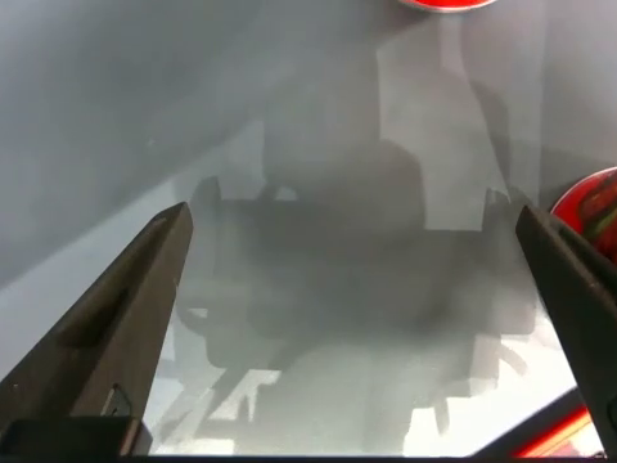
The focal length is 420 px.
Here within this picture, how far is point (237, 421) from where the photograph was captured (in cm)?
14.1

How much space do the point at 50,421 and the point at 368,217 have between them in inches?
4.09

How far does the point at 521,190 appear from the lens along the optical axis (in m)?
0.138

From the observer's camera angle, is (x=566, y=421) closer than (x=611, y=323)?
No

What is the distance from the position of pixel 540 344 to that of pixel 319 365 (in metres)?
0.073

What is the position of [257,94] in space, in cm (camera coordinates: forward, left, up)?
(15.2, 1.8, 4.9)

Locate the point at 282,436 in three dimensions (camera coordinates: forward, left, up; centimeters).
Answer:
(13.8, 0.9, -6.8)

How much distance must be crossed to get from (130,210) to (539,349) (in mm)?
147

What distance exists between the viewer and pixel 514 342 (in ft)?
0.439

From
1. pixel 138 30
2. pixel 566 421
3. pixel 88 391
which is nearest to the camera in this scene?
pixel 88 391

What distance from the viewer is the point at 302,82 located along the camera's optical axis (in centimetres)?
15.1

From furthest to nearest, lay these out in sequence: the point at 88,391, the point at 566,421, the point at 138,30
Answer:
the point at 138,30 → the point at 566,421 → the point at 88,391

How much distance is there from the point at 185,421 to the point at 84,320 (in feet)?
0.240

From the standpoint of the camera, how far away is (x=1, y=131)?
0.529 ft

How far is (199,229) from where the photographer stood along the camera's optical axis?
0.490ft

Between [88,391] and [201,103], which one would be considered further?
[201,103]

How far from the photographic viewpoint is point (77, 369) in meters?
0.074

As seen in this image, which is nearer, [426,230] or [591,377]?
[591,377]

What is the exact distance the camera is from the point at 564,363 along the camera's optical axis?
0.437 feet

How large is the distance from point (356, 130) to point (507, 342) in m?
0.087

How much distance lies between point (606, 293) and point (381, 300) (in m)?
0.067

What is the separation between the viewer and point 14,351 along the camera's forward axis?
0.498ft

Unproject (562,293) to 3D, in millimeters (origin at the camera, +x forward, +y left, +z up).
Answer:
(101, -63, -15)
